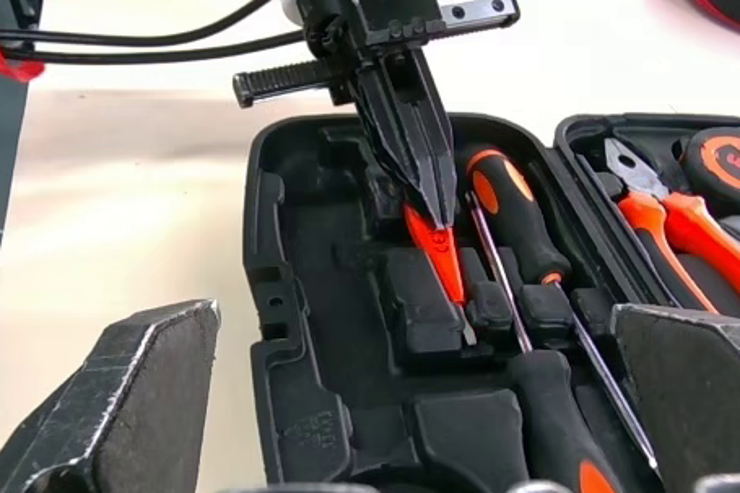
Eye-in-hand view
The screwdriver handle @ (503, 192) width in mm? 20mm
